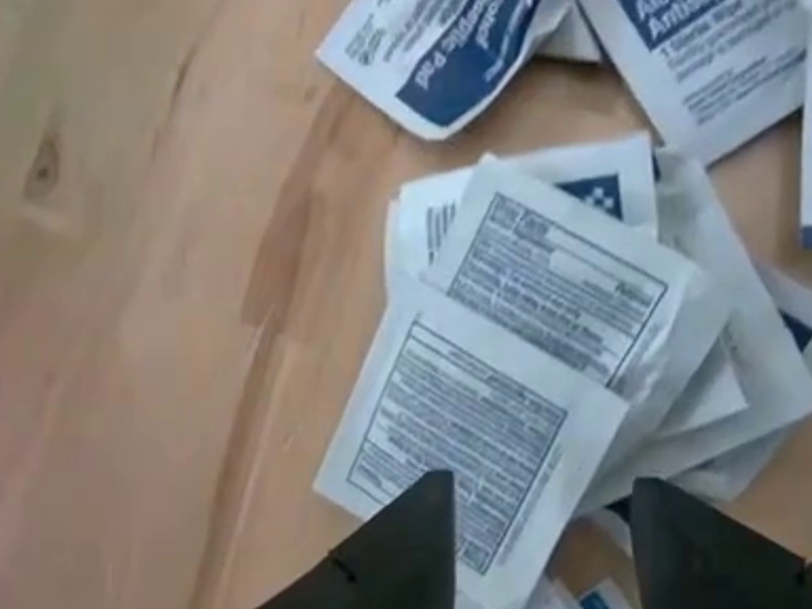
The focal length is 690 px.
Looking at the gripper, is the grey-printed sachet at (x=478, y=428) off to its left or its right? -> left
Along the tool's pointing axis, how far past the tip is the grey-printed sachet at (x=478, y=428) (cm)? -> 1.9 centimeters
